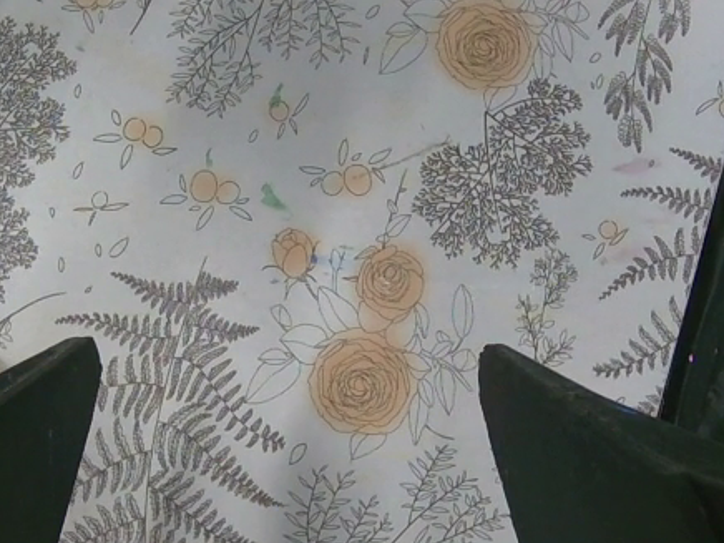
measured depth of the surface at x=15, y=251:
9.6 in
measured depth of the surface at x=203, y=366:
9.7 in
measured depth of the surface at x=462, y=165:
10.5 in
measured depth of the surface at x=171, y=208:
9.9 in
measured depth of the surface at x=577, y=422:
4.0 in
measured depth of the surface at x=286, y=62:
10.4 in
